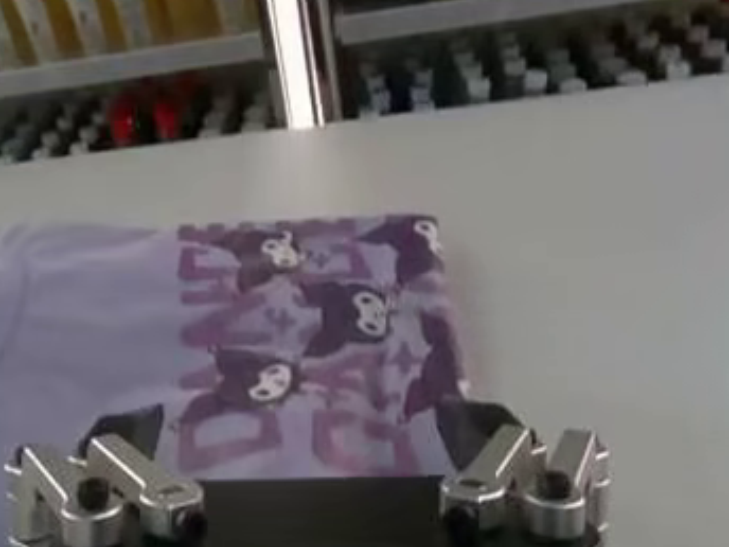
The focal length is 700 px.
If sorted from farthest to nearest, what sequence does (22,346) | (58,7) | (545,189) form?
(58,7) → (545,189) → (22,346)

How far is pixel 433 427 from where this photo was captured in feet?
0.884

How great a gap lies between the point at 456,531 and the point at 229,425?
14.6 centimetres

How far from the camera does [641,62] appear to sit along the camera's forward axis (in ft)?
3.683

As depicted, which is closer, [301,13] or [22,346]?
[22,346]

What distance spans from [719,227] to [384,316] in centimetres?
18.0

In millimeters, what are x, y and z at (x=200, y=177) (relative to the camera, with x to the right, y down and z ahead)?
(-116, -68, 485)

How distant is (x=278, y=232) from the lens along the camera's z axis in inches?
14.60

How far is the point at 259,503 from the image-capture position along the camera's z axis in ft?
0.548

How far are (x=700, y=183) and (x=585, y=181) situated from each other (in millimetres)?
58

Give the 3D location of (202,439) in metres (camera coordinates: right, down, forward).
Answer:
(-0.066, 0.068, 0.281)

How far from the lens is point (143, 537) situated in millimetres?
153

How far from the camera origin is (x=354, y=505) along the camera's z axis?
0.549ft

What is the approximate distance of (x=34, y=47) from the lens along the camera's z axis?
3.333 ft

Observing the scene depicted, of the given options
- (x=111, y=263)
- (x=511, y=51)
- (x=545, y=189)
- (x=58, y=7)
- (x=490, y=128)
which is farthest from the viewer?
(x=511, y=51)

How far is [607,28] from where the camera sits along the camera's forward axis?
123.2 cm

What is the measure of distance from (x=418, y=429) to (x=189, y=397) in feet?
0.326

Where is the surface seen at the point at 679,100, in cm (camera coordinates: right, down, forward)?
(20.7, -11.5, 49.1)

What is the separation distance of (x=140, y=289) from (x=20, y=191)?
0.724 ft

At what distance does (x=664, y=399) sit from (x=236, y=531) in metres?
0.192

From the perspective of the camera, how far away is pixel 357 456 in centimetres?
26.8

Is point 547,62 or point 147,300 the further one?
point 547,62

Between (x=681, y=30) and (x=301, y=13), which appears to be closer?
(x=301, y=13)
